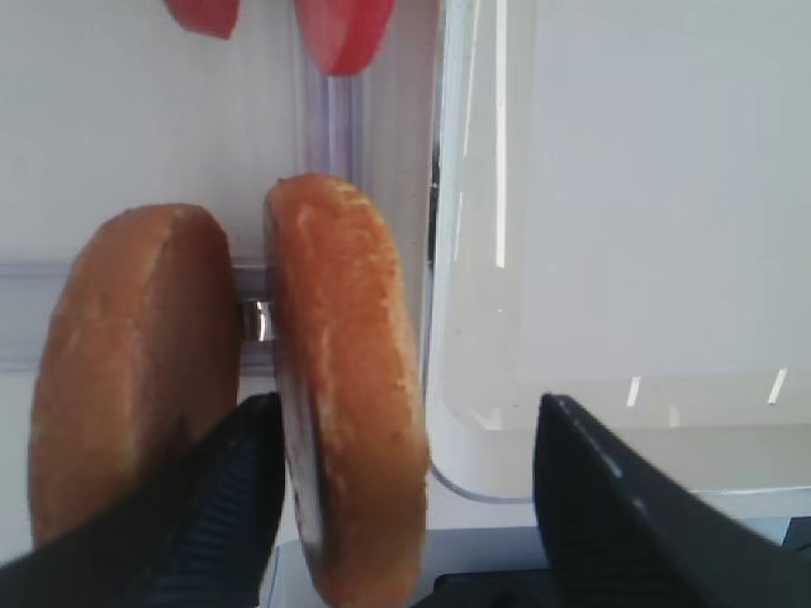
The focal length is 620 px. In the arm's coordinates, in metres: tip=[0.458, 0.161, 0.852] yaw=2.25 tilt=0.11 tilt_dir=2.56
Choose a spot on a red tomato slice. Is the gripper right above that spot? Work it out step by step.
Red tomato slice: pixel (200, 22)
Going straight down, the gripper lands at: (412, 419)
Offset right in the image ≈ -0.035 m
Offset up in the image ≈ 0.072 m
Image right, in the arm's axes = (cos(yaw), sin(yaw)) = (cos(2.25), sin(2.25)) = (-0.628, 0.778)
Image up, in the arm's axes = (-sin(yaw), cos(yaw)) = (-0.778, -0.628)
Move = offset right * image right + offset up * image up = -0.035 * (-0.628, 0.778) + 0.072 * (-0.778, -0.628) = (-0.034, -0.072) m
New position = tip + move = (0.458, 0.161) + (-0.034, -0.072) = (0.424, 0.089) m
Length of the move = sqrt((-0.034)^2 + (-0.072)^2) = 0.080 m
Lined up (within 0.02 m)? 0.080 >= 0.02, so no
